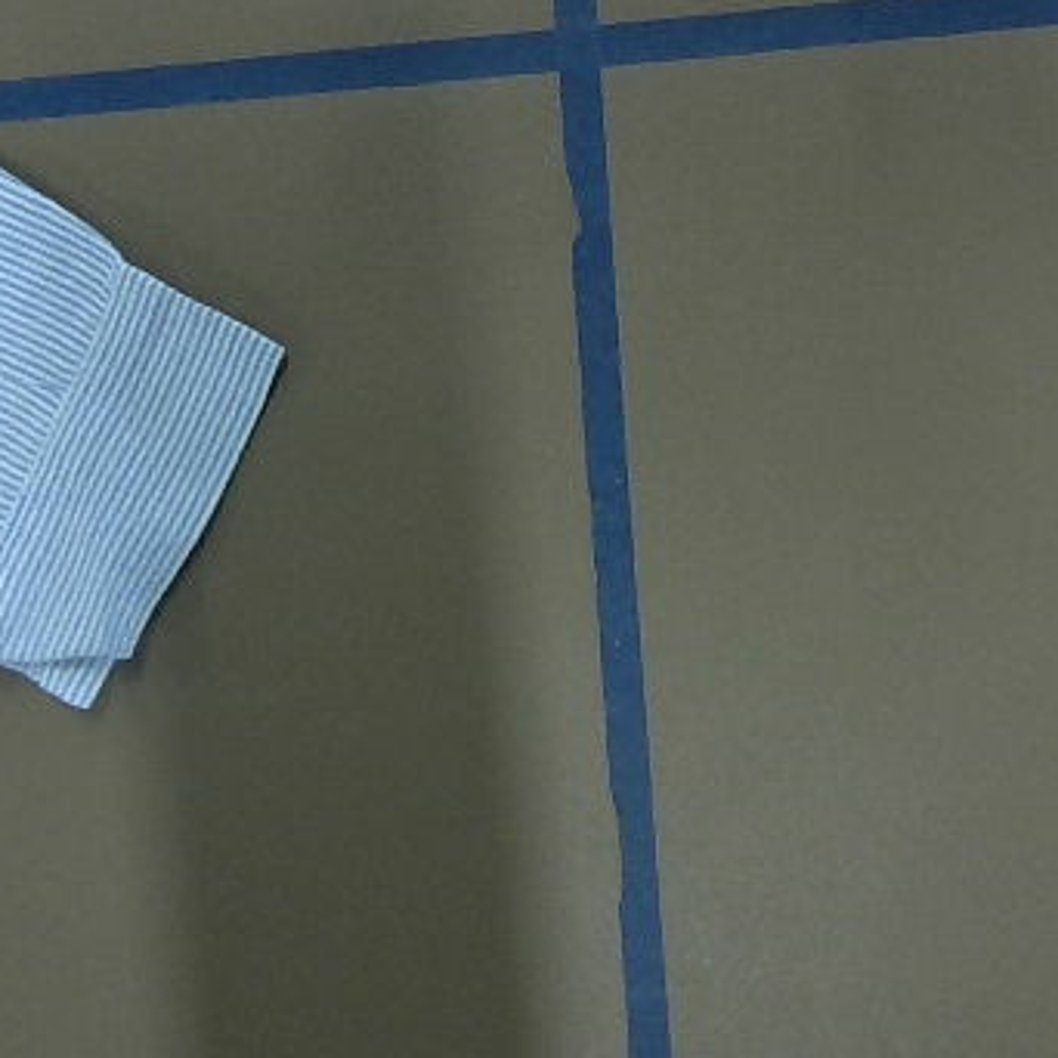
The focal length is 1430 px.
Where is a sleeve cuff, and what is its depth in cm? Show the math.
Position in the image: (165, 403)
Endpoints: (45, 662), (205, 306)
Apparent size = sqrt((205 - 45)^2 + (662 - 306)^2) = 390 px
Real size: about 9.3 cm
Distance from the camera = focal length * real size / apparent size = 1430 * 9.3 / 390 = 34.1 cm
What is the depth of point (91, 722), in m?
0.35
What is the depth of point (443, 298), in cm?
34.0
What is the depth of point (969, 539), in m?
0.33
